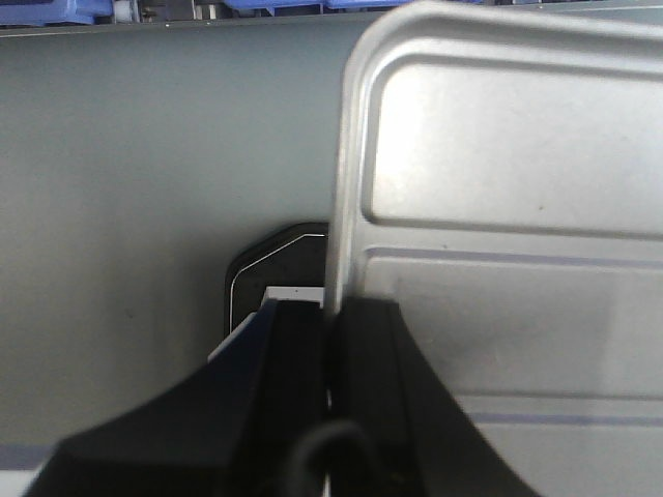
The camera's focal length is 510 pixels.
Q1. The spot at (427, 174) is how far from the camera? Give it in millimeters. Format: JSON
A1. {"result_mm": 137}

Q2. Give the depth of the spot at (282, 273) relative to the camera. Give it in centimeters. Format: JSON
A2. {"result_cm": 110.1}

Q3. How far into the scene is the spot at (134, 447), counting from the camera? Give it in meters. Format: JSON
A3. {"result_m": 0.061}

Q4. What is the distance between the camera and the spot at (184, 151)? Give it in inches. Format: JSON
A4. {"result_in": 36.5}

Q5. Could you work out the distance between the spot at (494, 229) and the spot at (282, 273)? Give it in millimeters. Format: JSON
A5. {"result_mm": 972}

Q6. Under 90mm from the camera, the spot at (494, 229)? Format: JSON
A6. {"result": false}

